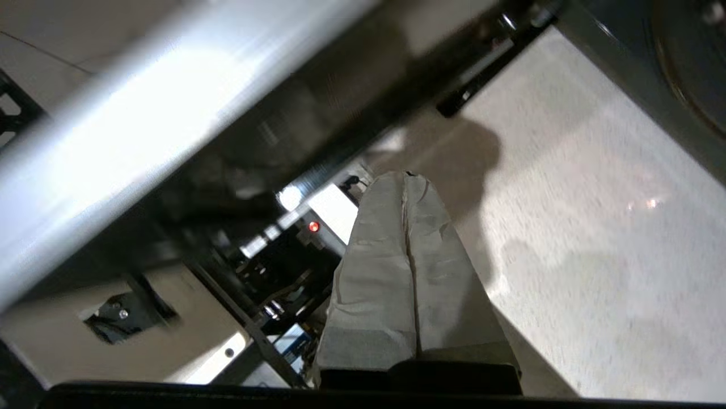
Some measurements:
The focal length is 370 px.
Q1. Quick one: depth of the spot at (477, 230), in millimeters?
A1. Maybe 372 mm.

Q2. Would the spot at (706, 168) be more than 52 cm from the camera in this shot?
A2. no

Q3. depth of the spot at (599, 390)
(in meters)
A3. The spot at (599, 390) sits about 0.360 m away.

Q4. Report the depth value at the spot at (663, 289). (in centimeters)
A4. Its depth is about 35.5 cm.

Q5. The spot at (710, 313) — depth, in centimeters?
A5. 35.2 cm or so.

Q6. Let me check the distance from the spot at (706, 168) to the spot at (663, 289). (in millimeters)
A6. ~126 mm

